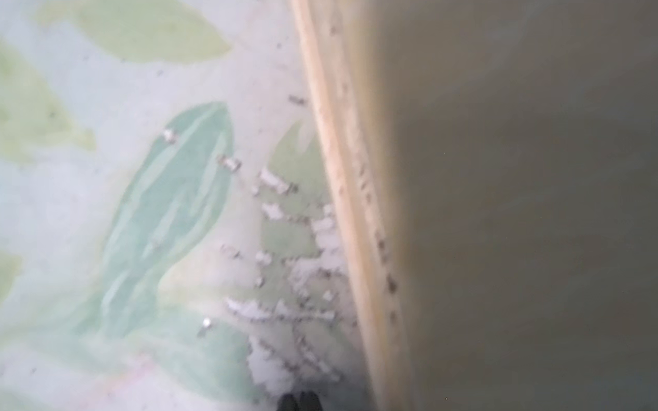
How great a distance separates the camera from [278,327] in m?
0.09

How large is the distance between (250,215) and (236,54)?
0.123 feet

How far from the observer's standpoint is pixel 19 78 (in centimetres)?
7.8

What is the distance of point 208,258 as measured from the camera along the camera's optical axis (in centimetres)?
8.9

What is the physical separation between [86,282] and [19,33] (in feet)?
0.20

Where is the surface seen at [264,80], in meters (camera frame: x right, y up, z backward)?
(-0.016, 0.029, -0.085)

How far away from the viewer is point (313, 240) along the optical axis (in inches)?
3.61

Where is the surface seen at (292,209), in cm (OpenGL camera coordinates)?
(-1.0, -0.1, -9.1)

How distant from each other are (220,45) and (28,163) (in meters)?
0.06

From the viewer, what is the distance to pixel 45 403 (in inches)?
3.47

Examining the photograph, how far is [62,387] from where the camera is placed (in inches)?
3.48

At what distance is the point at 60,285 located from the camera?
0.09 meters

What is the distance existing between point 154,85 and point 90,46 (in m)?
0.02

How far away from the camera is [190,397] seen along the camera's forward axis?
0.09 m

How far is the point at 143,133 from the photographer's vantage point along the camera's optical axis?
0.273 ft

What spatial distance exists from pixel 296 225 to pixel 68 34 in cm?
7.1

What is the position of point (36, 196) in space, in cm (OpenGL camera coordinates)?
(-7.6, 0.2, -8.1)
